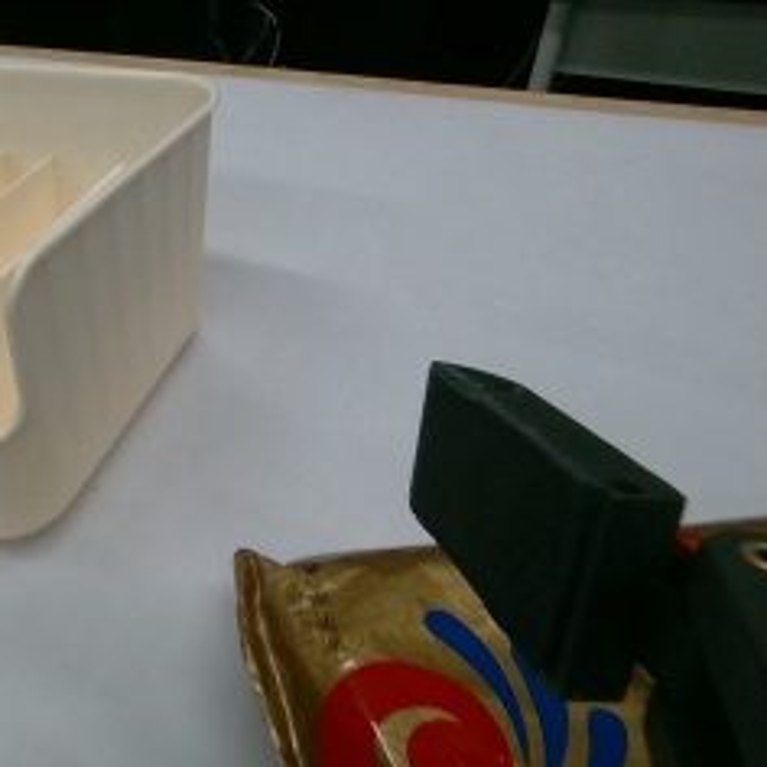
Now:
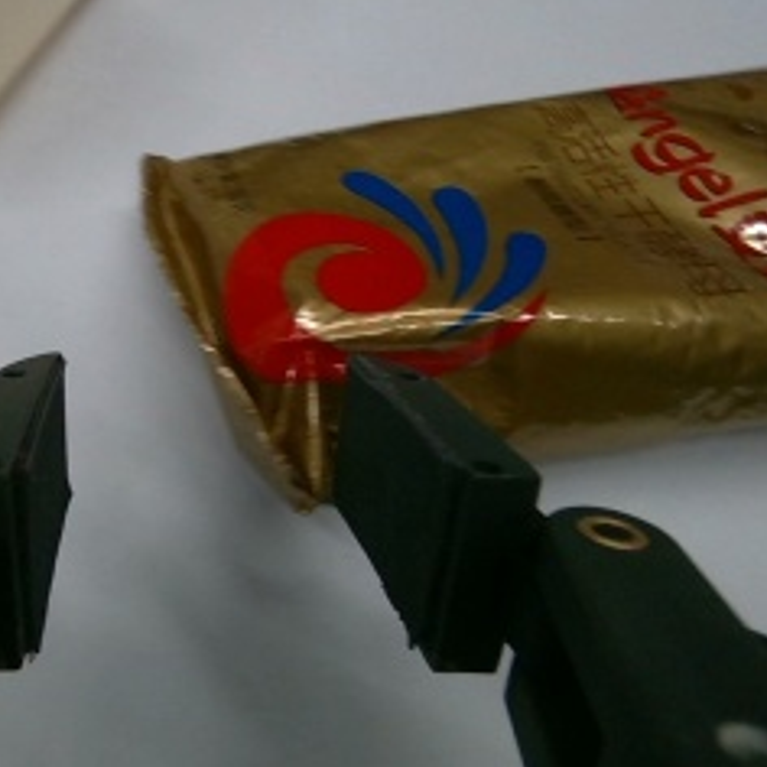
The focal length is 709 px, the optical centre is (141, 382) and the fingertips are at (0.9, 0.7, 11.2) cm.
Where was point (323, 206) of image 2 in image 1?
[408, 653]
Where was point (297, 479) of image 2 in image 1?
out of view
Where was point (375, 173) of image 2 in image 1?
[455, 614]
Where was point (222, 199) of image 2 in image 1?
[313, 628]
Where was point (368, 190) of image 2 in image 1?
[450, 634]
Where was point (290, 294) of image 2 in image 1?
[382, 762]
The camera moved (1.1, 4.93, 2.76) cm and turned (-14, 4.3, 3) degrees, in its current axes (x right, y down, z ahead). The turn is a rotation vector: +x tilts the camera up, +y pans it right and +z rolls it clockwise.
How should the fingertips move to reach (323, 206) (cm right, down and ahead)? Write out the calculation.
Same point in image 1: (408, 653)
Lens distortion: small
Without the rotation = (408, 653) rotated by (14, -4.3, -3) degrees = (344, 452)
Shift in y = 452 - 206 = 246 px
Pixels from centre = 452 - 382 = 70 px
Depth = (focal length * move down - pixels from centre * move ahead) / shift = (709 * 4.93 - 70 * 2.76) / 246 = (3495.37 - 193.2) / 246 = 3302.17 / 246 = 13.4 cm
Right of the camera = (x - centre x) * depth / focal length = (323 - 141) * 13.4 / 709 = 3.4 cm
Down from the camera = (y - centre y) * depth / focal length = (206 - 382) * 13.4 / 709 = -3.3 cm
From the fingertips = (right, down, depth) - fingertips = (3.4, -3.3, 13.4) - (0.9, 0.7, 11.2) = (2.5, -4.0, 2.2) cm
Between the fingers? no
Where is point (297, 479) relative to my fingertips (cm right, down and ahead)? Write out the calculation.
Same point in image 1: out of view, so can't triangulate
Estimated depth ~ 12.0 cm
Right of the camera = (x - centre x) * depth / focal length = (297 - 141) * 12.0 / 709 = 2.6 cm
Down from the camera = (y - centre y) * depth / focal length = (479 - 382) * 12.0 / 709 = 1.6 cm
From the fingertips = (right, down, depth) - fingertips = (2.6, 1.6, 12.0) - (0.9, 0.7, 11.2) = (1.7, 0.9, 0.8) cm
Between the fingers? maybe
